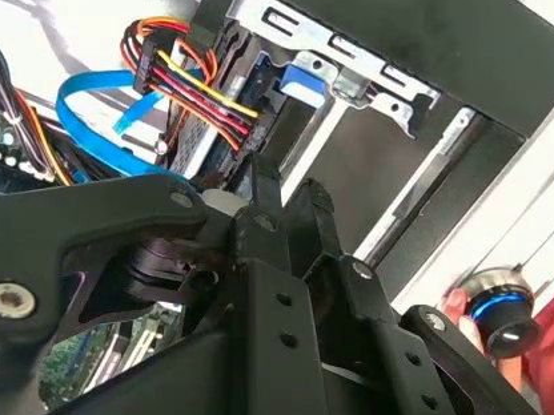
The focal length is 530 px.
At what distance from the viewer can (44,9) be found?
31.6cm

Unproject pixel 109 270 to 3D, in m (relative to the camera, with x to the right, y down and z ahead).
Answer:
(-0.034, 0.013, 0.104)

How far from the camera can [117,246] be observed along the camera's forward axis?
0.304ft

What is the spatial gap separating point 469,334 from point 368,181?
0.23 metres

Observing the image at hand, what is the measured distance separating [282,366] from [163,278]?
0.135 feet

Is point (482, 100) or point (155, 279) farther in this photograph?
point (482, 100)

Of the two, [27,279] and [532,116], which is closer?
[27,279]

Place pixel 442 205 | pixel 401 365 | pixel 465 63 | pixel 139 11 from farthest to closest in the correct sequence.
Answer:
pixel 139 11
pixel 442 205
pixel 465 63
pixel 401 365

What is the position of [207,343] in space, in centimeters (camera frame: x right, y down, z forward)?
(-1.1, 2.2, 8.2)

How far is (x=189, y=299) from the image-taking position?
11.0 cm

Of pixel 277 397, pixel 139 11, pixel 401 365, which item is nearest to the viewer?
pixel 277 397

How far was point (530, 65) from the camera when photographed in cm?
19.0

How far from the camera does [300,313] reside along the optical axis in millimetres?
89

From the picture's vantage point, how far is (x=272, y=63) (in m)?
0.20

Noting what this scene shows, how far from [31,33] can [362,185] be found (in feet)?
0.73

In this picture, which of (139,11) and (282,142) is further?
(139,11)

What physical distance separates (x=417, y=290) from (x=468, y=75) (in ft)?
1.04

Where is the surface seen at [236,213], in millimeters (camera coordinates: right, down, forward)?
(-9, 1, 122)

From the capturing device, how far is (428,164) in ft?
0.70

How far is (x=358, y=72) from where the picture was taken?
189 millimetres

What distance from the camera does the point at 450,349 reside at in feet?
0.37

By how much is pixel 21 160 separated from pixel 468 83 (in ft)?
0.91

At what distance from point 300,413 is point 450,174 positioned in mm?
159
